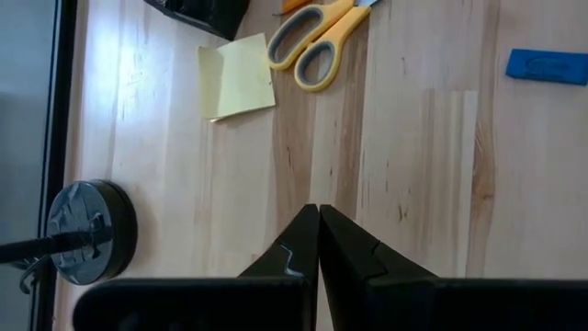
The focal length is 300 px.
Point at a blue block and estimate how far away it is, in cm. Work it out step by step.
Position in the image: (556, 67)
Opposite edges: (546, 80), (548, 51)
Apparent span = √((548 - 546)² + (80 - 51)²) = 29 px
Physical span ≈ 2.0 cm
Depth = focal length · physical span / apparent span = 300 · 2.0 / 29 = 20.7 cm
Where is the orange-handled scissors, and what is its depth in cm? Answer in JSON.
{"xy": [340, 15], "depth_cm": 26.5}
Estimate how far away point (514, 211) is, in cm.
21.7
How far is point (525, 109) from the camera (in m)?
0.22
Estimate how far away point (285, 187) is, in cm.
28.5
